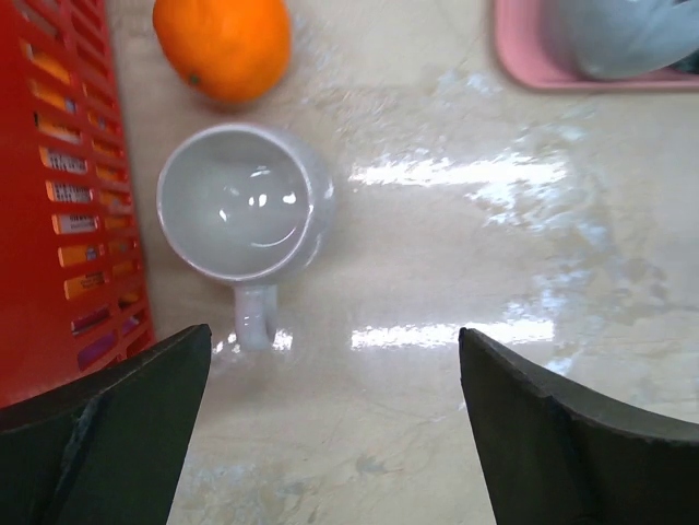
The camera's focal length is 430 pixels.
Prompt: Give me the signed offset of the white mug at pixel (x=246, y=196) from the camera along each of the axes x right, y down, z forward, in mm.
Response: (-76, -48, 293)

